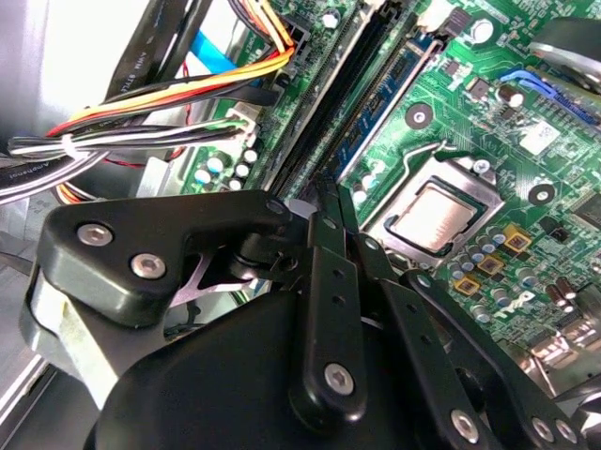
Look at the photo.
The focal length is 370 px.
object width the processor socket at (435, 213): 5.5 centimetres
